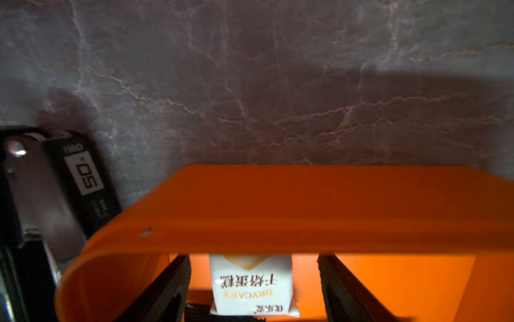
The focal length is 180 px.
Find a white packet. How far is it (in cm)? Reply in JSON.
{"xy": [252, 280], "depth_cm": 9.3}
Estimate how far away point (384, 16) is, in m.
0.081
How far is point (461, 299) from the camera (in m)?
0.114
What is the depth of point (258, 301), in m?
0.097
